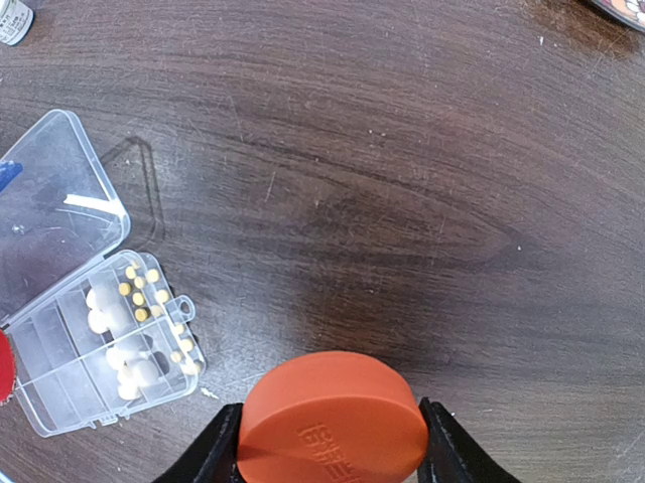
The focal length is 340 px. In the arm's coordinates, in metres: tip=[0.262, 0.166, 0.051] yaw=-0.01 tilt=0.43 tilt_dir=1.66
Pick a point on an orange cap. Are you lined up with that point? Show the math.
Orange cap: at (333, 417)
Where the gripper would land: (333, 421)
Error right in the picture ≈ 0.001 m
Error up in the picture ≈ 0.014 m
Picture right, in the arm's axes = (cos(yaw), sin(yaw)) = (cos(-0.01), sin(-0.01)) = (1.000, -0.010)
Picture up, in the arm's axes = (-sin(yaw), cos(yaw)) = (0.010, 1.000)
Move = error right × picture right + error up × picture up = 0.001 × (1.000, -0.010) + 0.014 × (0.010, 1.000) = (0.001, 0.014) m
Goal = tip + move = (0.262, 0.166) + (0.001, 0.014) = (0.263, 0.180) m
Length of the move = √(0.001² + 0.014²) = 0.014 m
Lined up (within 0.02 m)? 0.014 < 0.02, so yes
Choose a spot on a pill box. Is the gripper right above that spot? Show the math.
Pill box: at (66, 220)
Where the gripper would land: (333, 421)
Error right in the picture ≈ -0.133 m
Error up in the picture ≈ 0.068 m
Picture right, in the arm's axes = (cos(yaw), sin(yaw)) = (cos(-0.01), sin(-0.01)) = (1.000, -0.010)
Picture up, in the arm's axes = (-sin(yaw), cos(yaw)) = (0.010, 1.000)
Move = error right × picture right + error up × picture up = -0.133 × (1.000, -0.010) + 0.068 × (0.010, 1.000) = (-0.132, 0.069) m
Goal = tip + move = (0.262, 0.166) + (-0.132, 0.069) = (0.130, 0.235) m
Length of the move = √((-0.132)² + 0.069²) = 0.149 m
Lined up (within 0.02 m)? 0.149 ≥ 0.02, so no
